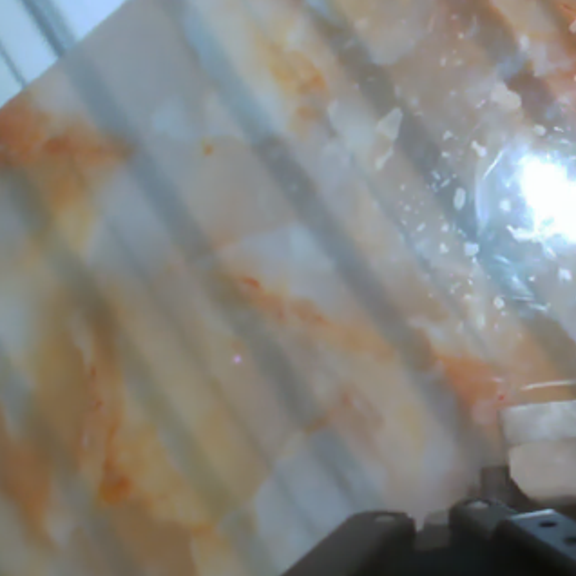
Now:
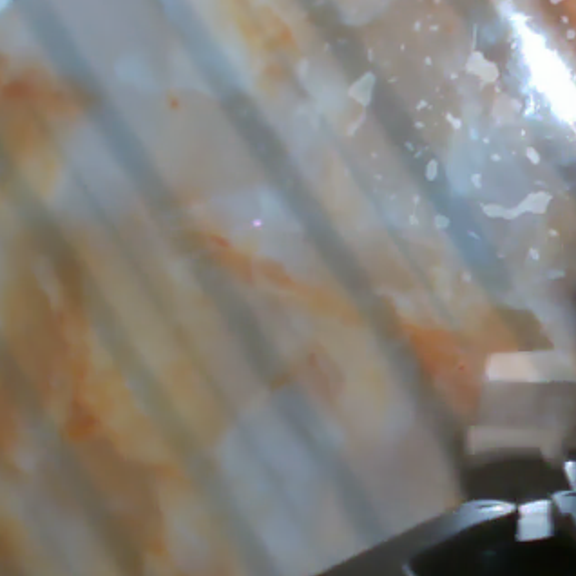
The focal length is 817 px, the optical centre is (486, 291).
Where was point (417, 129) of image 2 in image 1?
[444, 159]
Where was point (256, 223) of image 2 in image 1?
[287, 263]
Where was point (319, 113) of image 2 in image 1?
[348, 150]
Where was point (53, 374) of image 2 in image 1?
[84, 428]
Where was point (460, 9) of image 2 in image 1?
[483, 43]
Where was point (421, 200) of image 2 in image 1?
[450, 228]
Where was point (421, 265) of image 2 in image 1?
[453, 293]
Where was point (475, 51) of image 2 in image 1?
[498, 82]
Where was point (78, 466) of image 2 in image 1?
[107, 525]
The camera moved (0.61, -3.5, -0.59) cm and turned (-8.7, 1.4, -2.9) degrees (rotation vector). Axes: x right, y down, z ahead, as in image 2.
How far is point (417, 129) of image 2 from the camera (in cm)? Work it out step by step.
In image 1: (444, 159)
Lens distortion: small
With the camera's turn undone = (444, 159) rotated by (8.7, -1.4, 2.9) degrees = (432, 25)
Disparity in y = 25 - 129 = -104 px
Pixels from centre = 25 - 291 = -266 px
Depth = (focal length * move down - pixels from centre * move ahead) / disparity = (817 * (-3.5) - (-266) * (-0.59)) / (-104) = (-2859.5 - 156.94) / (-104) = -3016.44 / (-104) = 29.0 cm
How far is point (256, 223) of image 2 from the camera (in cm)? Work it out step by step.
In image 1: (287, 263)
Lens distortion: small
With the camera's turn undone = (287, 263) rotated by (8.7, -1.4, 2.9) degrees = (267, 126)
Disparity in y = 126 - 223 = -97 px
Pixels from centre = 126 - 291 = -165 px
Depth = (focal length * move down - pixels from centre * move ahead) / disparity = (817 * (-3.5) - (-165) * (-0.59)) / (-97) = (-2859.5 - 97.35) / (-97) = -2956.85 / (-97) = 30.5 cm
